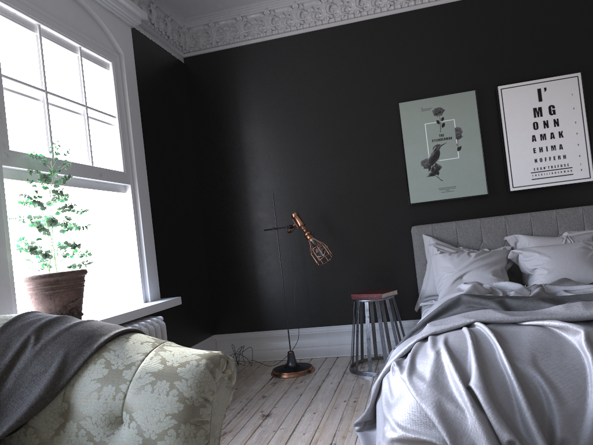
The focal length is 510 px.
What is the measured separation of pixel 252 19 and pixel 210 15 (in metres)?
0.48

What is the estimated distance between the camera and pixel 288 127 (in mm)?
5639

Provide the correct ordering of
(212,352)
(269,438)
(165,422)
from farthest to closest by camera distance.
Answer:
(269,438) → (212,352) → (165,422)

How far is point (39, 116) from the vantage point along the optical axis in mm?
3322

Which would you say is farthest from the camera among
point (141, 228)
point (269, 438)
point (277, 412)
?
point (141, 228)

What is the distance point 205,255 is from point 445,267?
2678 millimetres

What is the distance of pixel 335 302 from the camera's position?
18.2 ft

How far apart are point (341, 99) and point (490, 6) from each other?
1728mm

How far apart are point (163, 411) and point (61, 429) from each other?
13.9 inches

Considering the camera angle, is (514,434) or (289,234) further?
(289,234)

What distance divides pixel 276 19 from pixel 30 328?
4.75 meters

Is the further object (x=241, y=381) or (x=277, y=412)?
(x=241, y=381)

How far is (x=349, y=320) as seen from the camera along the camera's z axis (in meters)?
5.51

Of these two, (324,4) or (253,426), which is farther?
(324,4)

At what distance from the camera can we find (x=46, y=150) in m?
3.35

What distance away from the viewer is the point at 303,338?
5.60 metres

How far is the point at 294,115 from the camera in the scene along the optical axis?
5624 mm

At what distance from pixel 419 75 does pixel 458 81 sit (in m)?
0.39

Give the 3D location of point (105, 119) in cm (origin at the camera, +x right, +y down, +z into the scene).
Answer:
(-151, -89, 406)

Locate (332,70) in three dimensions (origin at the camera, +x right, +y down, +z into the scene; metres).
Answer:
(0.38, -1.75, 5.53)

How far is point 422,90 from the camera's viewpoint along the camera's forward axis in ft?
17.4

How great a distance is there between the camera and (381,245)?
542 centimetres

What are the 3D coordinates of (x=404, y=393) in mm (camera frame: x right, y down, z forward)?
(579, 860, 2754)
